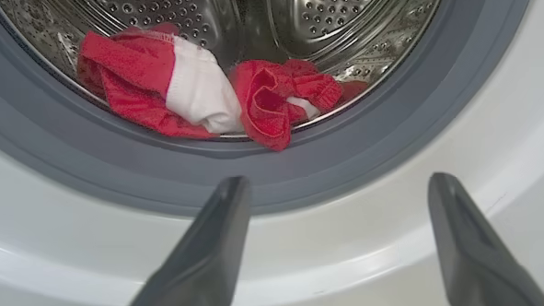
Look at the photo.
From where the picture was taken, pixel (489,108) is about 28.7 cm away.
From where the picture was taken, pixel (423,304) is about 38.6 cm away.
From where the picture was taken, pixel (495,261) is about 7.4 cm away.
